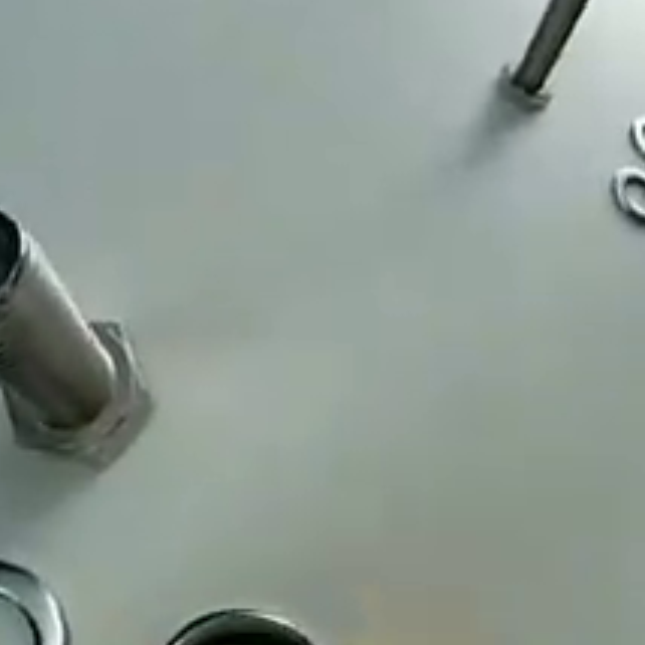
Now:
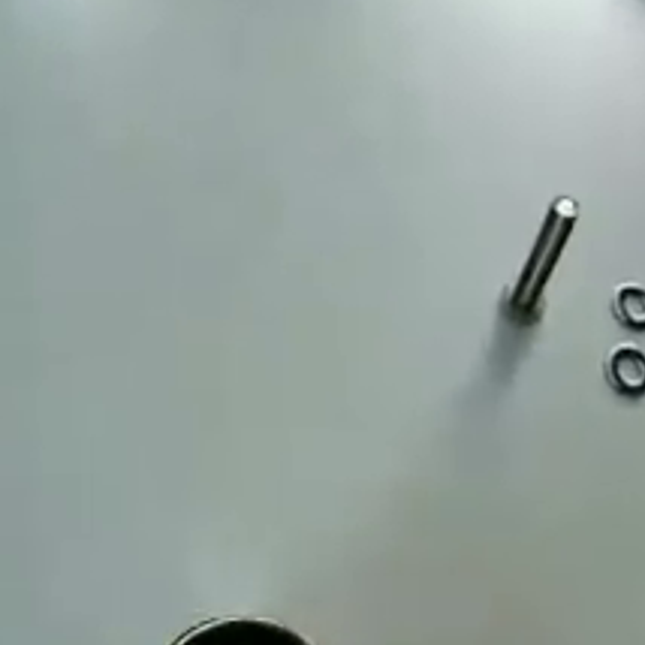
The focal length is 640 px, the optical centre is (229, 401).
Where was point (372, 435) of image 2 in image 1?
[314, 161]
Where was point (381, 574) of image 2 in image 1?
[285, 316]
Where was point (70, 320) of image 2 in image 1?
[13, 8]
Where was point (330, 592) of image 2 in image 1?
[212, 322]
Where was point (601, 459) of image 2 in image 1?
[593, 275]
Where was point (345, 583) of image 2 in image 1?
[235, 315]
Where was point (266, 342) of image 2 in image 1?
[218, 50]
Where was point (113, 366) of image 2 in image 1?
[40, 49]
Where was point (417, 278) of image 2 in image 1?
[410, 37]
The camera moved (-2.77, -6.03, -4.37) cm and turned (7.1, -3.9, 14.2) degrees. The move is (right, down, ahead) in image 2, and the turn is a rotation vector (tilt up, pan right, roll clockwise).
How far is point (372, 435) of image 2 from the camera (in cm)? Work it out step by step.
Match in image 1: (314, 161)
Lens distortion: too large to triangulate
Depth by eye ~ 21.1 cm
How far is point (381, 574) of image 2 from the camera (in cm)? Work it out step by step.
Match in image 1: (285, 316)
Lens distortion: too large to triangulate
Depth by eye ~ 19.4 cm
